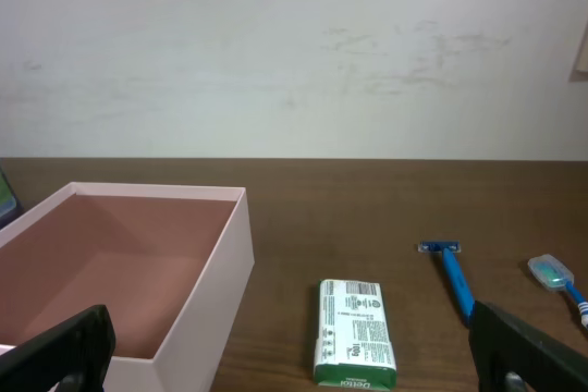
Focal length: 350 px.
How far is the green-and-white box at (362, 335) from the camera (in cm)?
25.5
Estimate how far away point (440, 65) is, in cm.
53.2
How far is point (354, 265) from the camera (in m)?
0.375
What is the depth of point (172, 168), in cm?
62.1
